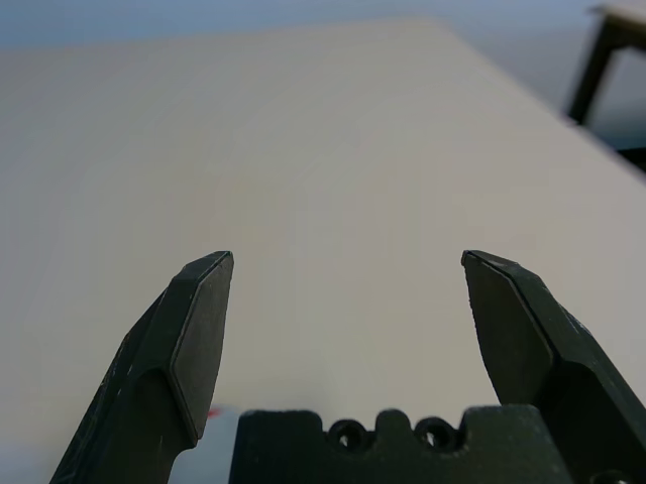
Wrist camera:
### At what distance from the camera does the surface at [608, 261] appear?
The distance from the camera to the surface at [608, 261] is 29.3 cm.

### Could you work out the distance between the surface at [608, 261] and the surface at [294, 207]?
In the real scene, the surface at [608, 261] and the surface at [294, 207] are separated by 25.5 cm, point to point.

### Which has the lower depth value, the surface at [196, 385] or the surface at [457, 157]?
Looking at the surface at [196, 385] and the surface at [457, 157], the camera sits closer to the surface at [196, 385].

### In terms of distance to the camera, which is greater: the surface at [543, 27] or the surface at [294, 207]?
Given the surface at [543, 27] and the surface at [294, 207], the farther one from the lens is the surface at [543, 27].

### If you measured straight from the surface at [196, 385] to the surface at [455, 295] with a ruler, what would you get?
In the real scene, the surface at [196, 385] and the surface at [455, 295] are separated by 22.4 cm, point to point.

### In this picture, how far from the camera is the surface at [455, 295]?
The estimated depth of the surface at [455, 295] from the camera is 27.9 cm.

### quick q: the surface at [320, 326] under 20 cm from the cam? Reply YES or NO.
NO.

